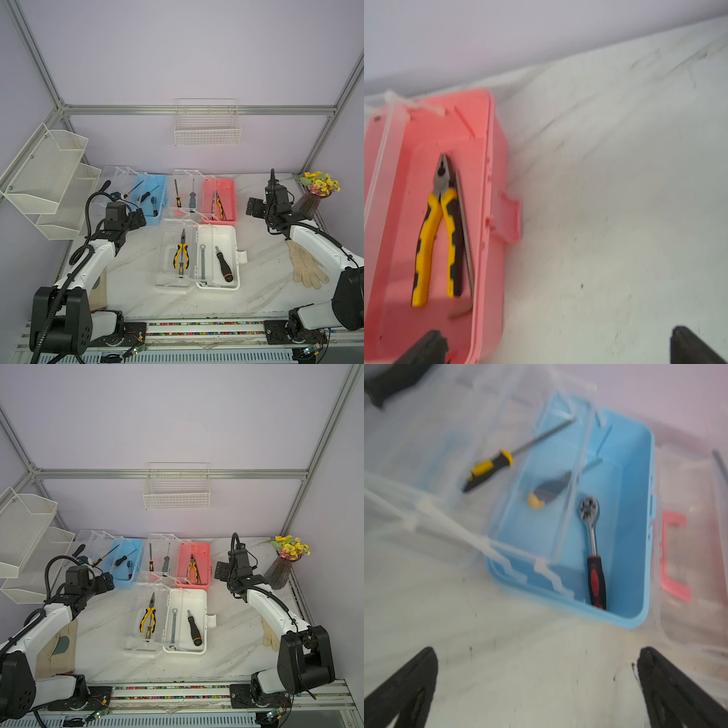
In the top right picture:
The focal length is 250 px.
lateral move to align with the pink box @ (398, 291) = 18.3 centimeters left
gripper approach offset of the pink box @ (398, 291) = 14.8 centimeters
